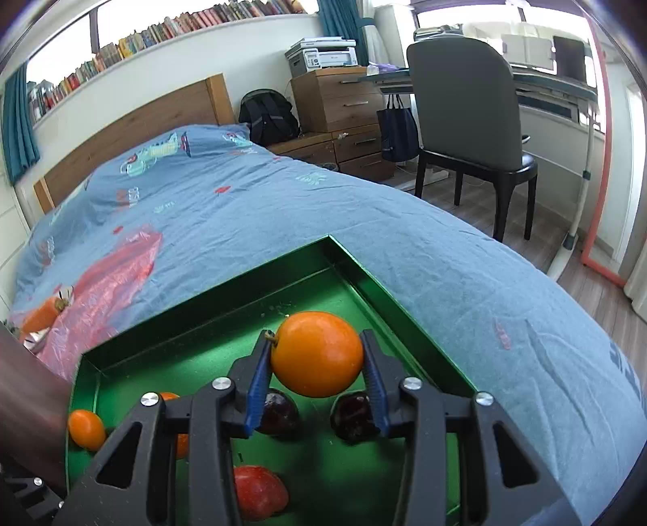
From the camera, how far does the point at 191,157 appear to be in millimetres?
951

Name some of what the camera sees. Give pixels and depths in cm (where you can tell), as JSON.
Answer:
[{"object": "smooth orange fruit", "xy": [317, 353], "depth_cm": 9.2}, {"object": "carrot", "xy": [39, 319]}, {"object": "grey chair", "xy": [464, 113], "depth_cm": 57.3}]

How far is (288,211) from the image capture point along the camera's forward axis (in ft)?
1.136

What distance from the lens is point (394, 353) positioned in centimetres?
15.2

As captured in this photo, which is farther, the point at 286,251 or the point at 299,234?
the point at 299,234

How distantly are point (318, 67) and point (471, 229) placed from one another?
1.550 meters

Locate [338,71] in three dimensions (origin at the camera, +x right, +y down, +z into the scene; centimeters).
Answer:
(13.2, -120.4, 113.6)

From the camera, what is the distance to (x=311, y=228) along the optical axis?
0.955 ft

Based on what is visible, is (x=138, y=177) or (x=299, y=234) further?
(x=138, y=177)

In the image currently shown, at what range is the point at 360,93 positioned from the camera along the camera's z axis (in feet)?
4.181

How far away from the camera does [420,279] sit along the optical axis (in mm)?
185

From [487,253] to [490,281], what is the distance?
54mm

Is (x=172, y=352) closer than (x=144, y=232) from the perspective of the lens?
Yes

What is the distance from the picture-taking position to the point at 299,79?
4.183ft

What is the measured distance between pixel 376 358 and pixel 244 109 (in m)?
1.672

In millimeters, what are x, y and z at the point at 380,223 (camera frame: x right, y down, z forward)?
(69, -52, 261)

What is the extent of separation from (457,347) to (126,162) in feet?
4.477

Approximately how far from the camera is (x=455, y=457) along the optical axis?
0.085 metres
